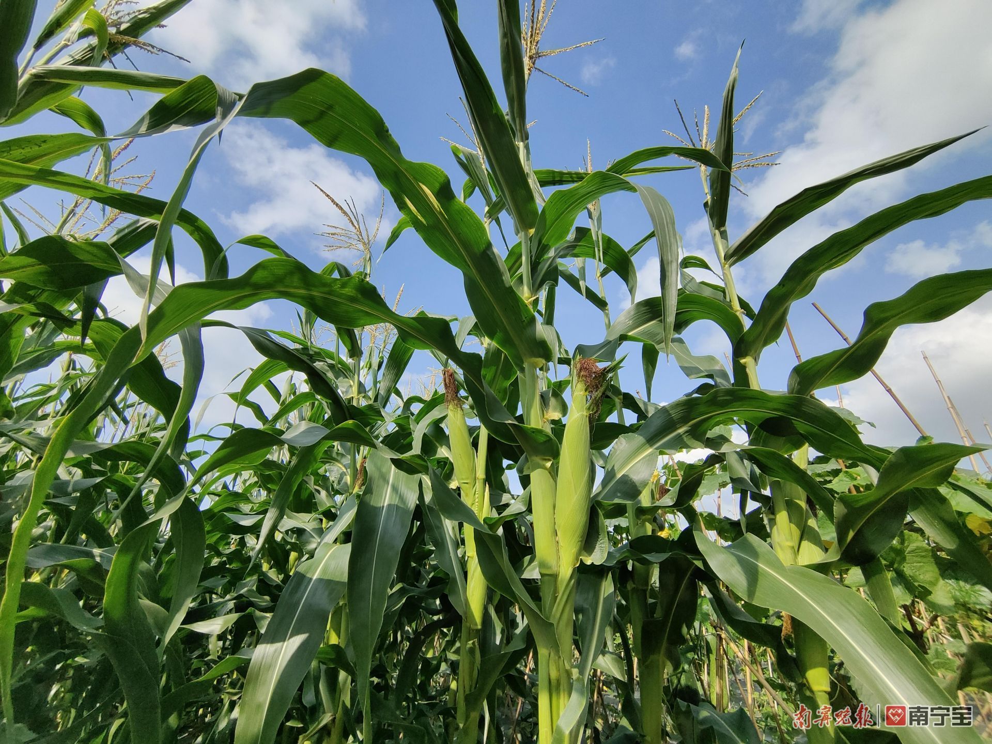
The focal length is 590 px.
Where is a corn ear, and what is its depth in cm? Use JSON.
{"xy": [574, 474], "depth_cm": 72.7}
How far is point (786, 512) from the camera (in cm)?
81.9
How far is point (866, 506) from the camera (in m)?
0.70
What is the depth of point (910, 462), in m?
0.66
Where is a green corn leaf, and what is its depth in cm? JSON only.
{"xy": [714, 414], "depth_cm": 77.9}
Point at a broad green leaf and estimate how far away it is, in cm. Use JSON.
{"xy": [413, 197], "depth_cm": 75.1}
